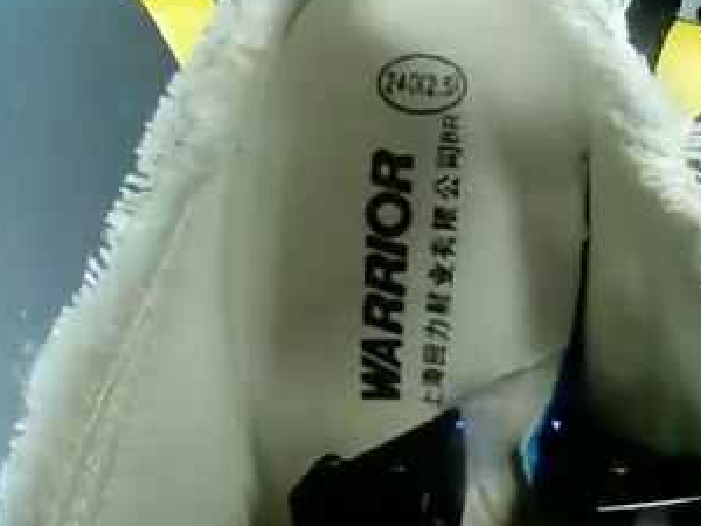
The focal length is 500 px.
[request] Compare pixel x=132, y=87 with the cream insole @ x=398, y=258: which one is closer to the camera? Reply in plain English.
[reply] Looking at pixel x=132, y=87 and the cream insole @ x=398, y=258, the camera sits closer to the cream insole @ x=398, y=258.
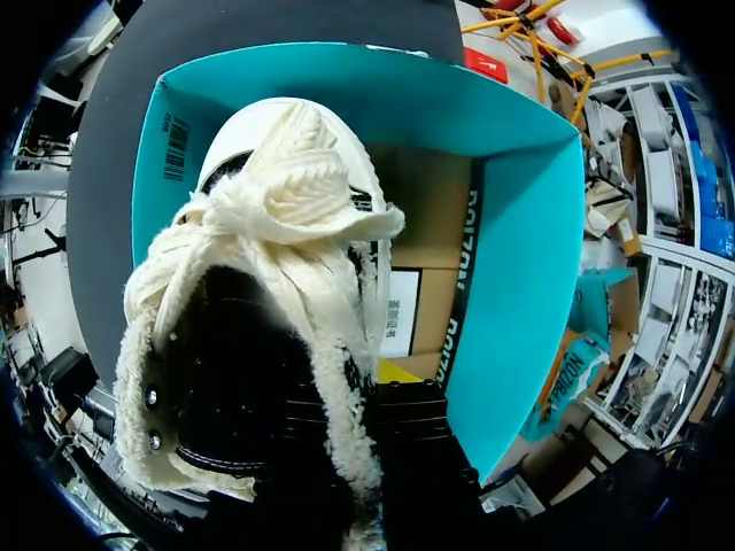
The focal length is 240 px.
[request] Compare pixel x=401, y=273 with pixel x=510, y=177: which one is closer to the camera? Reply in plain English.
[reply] Looking at pixel x=401, y=273 and pixel x=510, y=177, the camera sits closer to pixel x=510, y=177.
